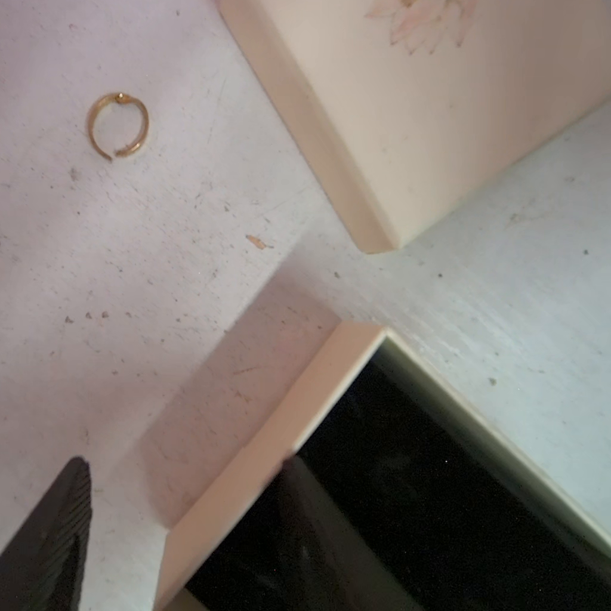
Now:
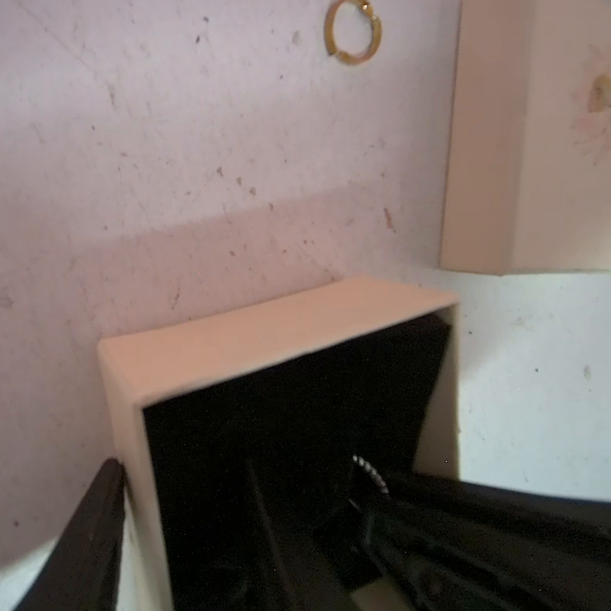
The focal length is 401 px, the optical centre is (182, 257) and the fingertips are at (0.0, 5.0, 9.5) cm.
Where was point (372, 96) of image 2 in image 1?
[173, 155]
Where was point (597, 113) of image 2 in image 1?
out of view
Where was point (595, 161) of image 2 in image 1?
[458, 40]
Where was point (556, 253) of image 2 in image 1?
[472, 170]
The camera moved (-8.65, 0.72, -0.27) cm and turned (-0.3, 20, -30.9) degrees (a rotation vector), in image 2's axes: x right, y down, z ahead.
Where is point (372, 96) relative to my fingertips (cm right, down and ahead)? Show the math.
Match in image 1: (173, 155)
Lens distortion: small
Corrected for the turn = (173, 155) rotated by (0.3, -20, 30.9) degrees = (92, 120)
Disparity in x = 92 - 372 = -280 px
Pixels from centre = 92 - 182 = -90 px
Depth = (focal length * move right - pixels from centre * move ahead) / disparity = (401 * (-8.65) - (-90) * (-0.27)) / (-280) = (-3468.65 - 24.3) / (-280) = -3492.95 / (-280) = 12.5 cm
Right of the camera ≈ 5.9 cm
Down from the camera ≈ -4.7 cm
Offset = (right, down, depth) - fingertips = (5.9, -4.7, 12.5) - (0.0, 5.0, 9.5) = (5.9, -9.7, 3.0) cm
Between the fingers? no
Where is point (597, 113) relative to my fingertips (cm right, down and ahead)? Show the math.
Match in image 1: out of view, so can't triangulate
Estimated depth ≈ 13.4 cm
Right of the camera ≈ 13.9 cm
Down from the camera ≈ -4.5 cm
Offset = (right, down, depth) - fingertips = (13.9, -4.5, 13.4) - (0.0, 5.0, 9.5) = (13.9, -9.5, 3.9) cm
Between the fingers? no
